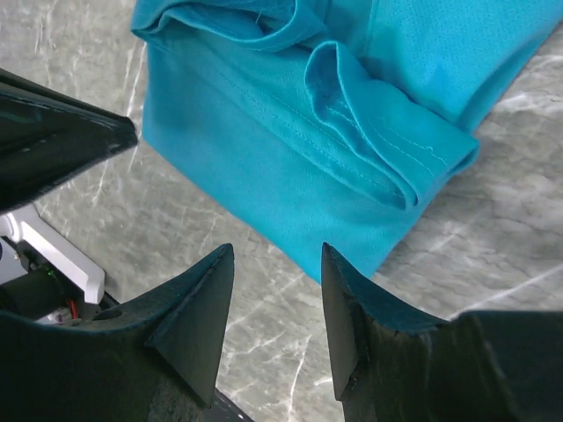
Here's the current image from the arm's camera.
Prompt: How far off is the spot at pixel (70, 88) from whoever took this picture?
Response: The spot at pixel (70, 88) is at a depth of 33.2 centimetres.

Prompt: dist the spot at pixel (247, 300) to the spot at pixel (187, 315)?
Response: The estimated distance from the spot at pixel (187, 315) to the spot at pixel (247, 300) is 21.6 centimetres.

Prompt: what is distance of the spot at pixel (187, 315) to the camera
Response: Relative to the camera, the spot at pixel (187, 315) sits at a depth of 8.4 centimetres.

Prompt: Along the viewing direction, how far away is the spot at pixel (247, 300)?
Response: The range from the camera to the spot at pixel (247, 300) is 29.4 centimetres.

